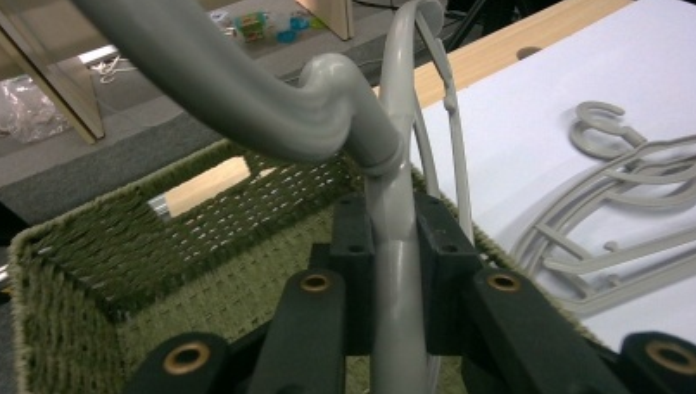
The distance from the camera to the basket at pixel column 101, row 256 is 0.288 m.
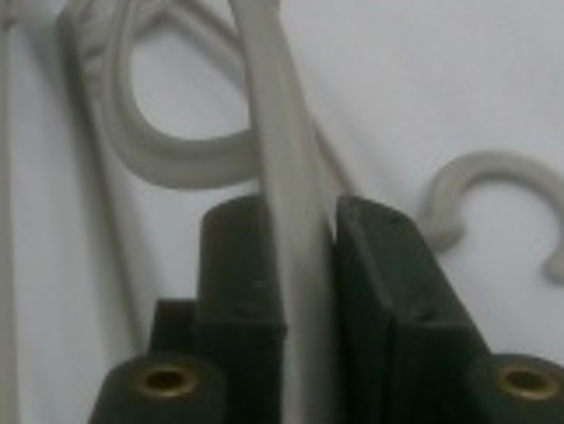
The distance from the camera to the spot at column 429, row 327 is 0.073 m.
